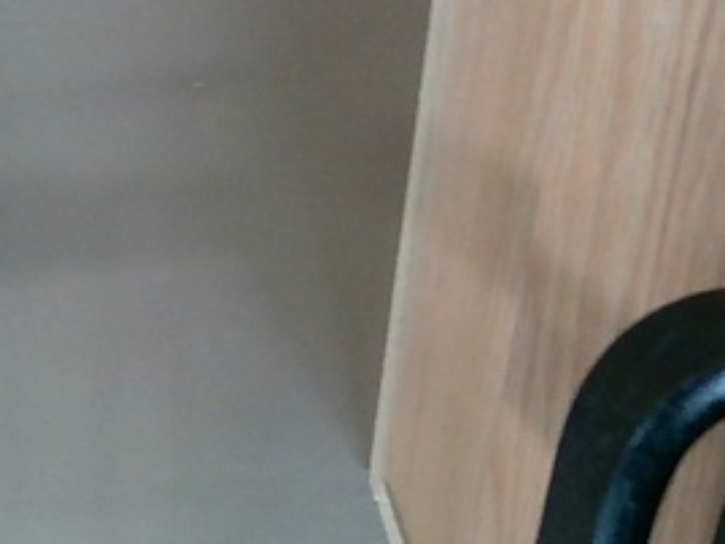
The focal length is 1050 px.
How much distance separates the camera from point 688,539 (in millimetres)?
179

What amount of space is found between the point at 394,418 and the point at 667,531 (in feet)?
0.805

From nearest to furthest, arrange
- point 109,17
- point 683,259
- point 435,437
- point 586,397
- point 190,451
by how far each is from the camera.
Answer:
point 586,397 < point 683,259 < point 109,17 < point 435,437 < point 190,451

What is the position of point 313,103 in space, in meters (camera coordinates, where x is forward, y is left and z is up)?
(0.367, 0.017, 0.060)

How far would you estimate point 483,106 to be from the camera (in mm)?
319

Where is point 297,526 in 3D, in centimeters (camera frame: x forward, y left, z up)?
(45.7, 2.8, -10.8)

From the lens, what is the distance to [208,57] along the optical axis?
13.84 inches

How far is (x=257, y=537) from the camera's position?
0.456 meters

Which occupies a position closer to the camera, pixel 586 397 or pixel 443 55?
pixel 586 397

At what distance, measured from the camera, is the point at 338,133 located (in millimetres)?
375

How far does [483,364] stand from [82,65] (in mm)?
164

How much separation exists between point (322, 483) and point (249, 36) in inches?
7.74

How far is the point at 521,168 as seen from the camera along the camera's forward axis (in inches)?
11.34

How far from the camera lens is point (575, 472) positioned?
0.133 meters

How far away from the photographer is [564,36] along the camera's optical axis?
25.6 centimetres

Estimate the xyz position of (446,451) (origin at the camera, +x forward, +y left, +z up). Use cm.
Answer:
(35.7, -2.8, -5.9)

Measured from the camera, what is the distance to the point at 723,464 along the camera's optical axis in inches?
6.75

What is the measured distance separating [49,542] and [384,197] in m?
0.200

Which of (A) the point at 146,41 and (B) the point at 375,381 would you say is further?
(B) the point at 375,381

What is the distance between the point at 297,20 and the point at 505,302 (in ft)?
0.408

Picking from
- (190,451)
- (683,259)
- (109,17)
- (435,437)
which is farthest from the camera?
(190,451)

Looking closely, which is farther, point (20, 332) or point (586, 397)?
point (20, 332)

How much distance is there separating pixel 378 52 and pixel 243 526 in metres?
0.212
